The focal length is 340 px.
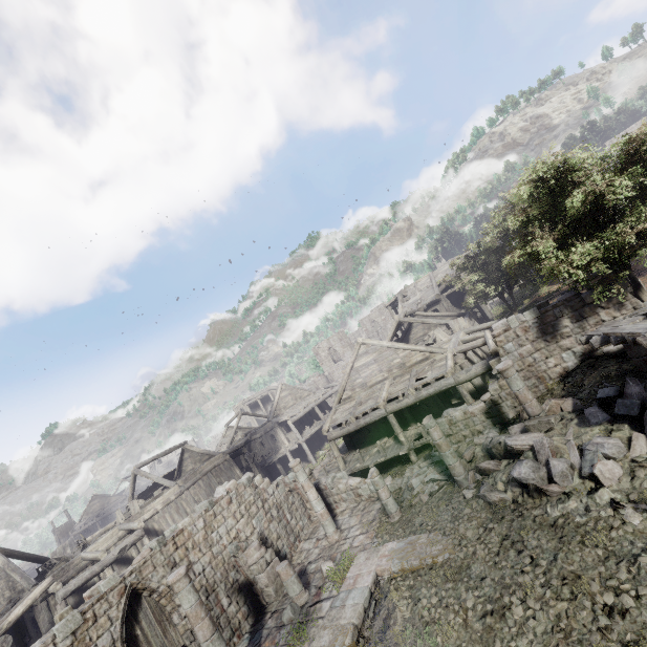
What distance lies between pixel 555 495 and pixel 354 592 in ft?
22.6

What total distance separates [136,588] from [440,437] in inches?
462

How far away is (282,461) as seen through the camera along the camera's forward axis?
3623 cm

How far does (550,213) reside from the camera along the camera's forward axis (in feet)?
45.9

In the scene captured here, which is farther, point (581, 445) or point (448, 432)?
point (448, 432)

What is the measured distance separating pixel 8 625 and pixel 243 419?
43.9m

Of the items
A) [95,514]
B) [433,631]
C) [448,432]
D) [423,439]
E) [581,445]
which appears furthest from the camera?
[95,514]

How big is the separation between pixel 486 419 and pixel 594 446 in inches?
226

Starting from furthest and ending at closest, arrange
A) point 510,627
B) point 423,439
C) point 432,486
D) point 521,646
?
1. point 423,439
2. point 432,486
3. point 510,627
4. point 521,646

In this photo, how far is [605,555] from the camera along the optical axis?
7196mm

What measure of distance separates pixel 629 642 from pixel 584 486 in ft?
11.4

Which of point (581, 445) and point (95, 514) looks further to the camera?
point (95, 514)

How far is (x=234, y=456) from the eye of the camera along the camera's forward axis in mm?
32222

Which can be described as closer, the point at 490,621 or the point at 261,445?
the point at 490,621

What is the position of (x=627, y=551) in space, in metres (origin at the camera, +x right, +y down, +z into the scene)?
(6.29, 4.72, 6.96)

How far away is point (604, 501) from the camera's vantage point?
8.10m

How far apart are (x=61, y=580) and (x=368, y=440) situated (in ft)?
62.7

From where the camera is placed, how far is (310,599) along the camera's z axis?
40.9ft

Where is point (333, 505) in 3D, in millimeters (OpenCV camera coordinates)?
(573, 10133, 18528)

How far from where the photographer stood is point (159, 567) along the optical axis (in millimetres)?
11845

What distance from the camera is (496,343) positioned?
14.6 m

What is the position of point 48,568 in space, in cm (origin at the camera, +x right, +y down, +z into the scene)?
(-1750, 1566, 2121)

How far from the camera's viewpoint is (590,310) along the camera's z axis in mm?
12733
